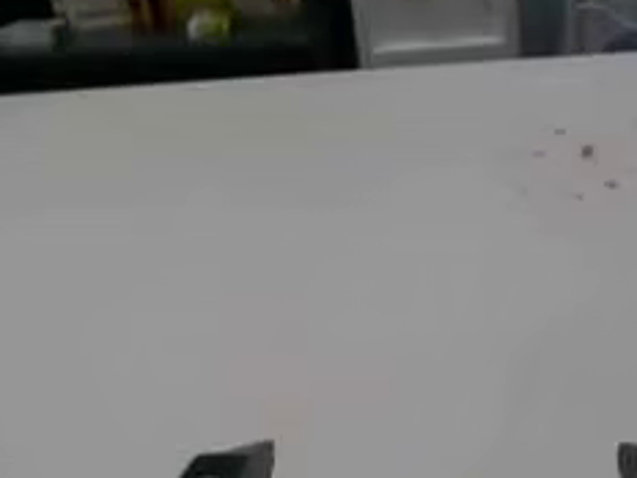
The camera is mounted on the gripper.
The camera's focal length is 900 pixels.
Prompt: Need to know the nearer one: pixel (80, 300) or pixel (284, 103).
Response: pixel (80, 300)

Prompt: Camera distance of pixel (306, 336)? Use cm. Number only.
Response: 41.6

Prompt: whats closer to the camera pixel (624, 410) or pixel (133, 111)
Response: pixel (624, 410)

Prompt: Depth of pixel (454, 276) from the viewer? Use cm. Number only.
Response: 43.8

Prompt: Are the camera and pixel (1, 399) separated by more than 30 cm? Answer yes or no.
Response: Yes.

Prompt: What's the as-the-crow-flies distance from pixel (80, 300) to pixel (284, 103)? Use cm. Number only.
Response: 24.2

